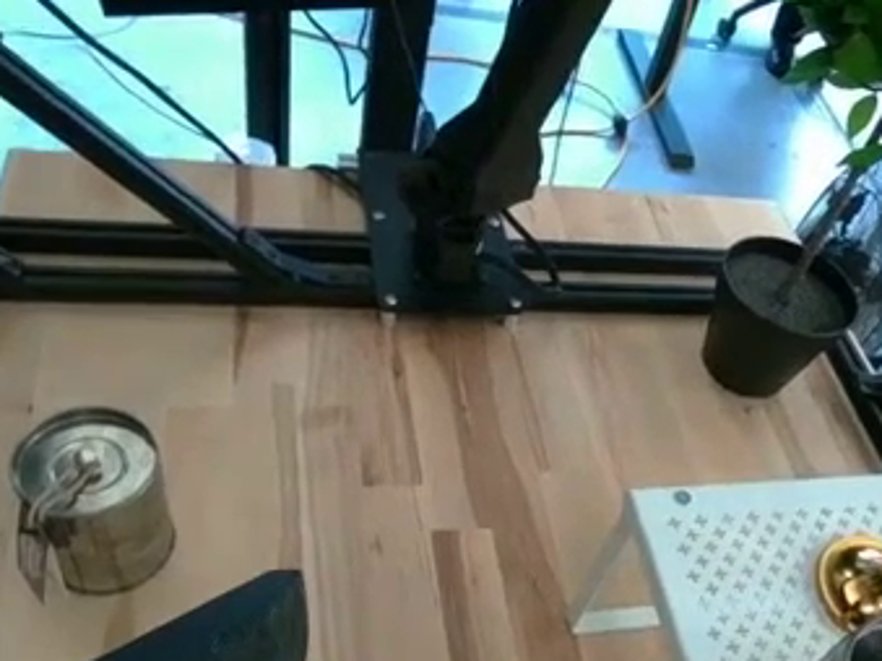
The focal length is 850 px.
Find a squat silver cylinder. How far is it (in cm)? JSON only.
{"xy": [89, 490], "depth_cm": 46.2}
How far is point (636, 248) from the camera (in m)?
0.828
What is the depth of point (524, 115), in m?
0.580
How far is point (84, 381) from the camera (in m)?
0.611
